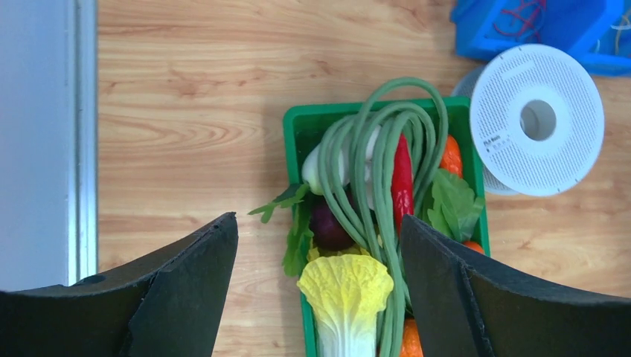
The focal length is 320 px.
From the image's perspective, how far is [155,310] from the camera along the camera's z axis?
7.6 centimetres

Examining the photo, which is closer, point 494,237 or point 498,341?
point 498,341

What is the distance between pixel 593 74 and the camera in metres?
0.488

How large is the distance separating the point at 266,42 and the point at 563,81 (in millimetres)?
400

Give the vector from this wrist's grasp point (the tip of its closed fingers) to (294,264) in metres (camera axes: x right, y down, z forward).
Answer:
(-0.028, 0.074, 0.203)

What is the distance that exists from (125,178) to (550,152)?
0.550 m

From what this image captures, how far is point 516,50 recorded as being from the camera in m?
0.413

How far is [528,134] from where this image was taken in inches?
17.40

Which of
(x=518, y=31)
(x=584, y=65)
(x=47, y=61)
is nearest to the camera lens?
(x=47, y=61)

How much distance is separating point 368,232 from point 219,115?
0.244m

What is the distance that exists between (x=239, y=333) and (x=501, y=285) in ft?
1.367

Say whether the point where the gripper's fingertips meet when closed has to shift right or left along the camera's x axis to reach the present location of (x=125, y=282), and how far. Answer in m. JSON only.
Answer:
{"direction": "left", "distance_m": 0.042}

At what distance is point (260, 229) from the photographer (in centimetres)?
42.7

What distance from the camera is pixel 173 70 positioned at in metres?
0.413

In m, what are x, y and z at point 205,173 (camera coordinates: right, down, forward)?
(-0.151, -0.010, 0.417)

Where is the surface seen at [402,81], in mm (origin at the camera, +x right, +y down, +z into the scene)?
(92, -114, 367)

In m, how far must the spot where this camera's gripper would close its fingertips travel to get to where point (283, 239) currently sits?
0.293

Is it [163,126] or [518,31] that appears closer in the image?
[163,126]

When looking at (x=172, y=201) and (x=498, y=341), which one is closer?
(x=498, y=341)

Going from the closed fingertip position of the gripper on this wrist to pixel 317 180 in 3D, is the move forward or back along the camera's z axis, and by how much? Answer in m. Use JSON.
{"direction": "forward", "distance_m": 0.216}

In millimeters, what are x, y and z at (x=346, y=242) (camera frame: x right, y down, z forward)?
(29, 72, 378)

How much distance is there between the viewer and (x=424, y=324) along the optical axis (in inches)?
4.45

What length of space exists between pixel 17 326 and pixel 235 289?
40.1cm

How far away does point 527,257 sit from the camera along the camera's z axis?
487 millimetres

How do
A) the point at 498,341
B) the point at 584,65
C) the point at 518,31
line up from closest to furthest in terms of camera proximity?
1. the point at 498,341
2. the point at 584,65
3. the point at 518,31

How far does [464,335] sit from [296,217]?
0.266 metres

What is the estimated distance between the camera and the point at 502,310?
0.066 m
